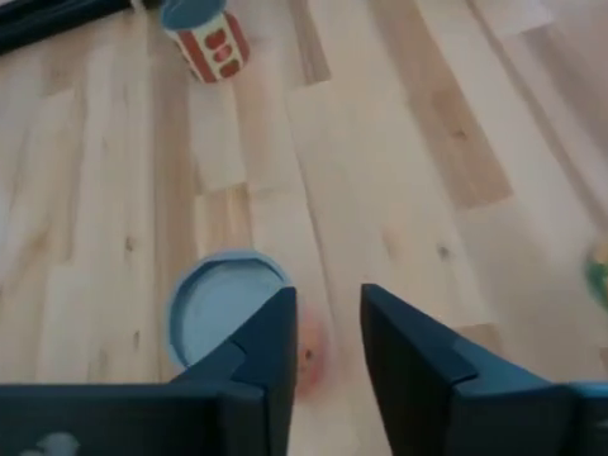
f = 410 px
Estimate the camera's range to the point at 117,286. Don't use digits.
Twelve inches.

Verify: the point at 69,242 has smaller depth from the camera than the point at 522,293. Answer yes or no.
No.

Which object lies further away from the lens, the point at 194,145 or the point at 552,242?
The point at 194,145.

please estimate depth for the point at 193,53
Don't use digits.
Fourteen inches.

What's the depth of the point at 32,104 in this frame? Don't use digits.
Seventeen inches.

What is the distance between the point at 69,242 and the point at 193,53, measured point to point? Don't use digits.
Eight inches.

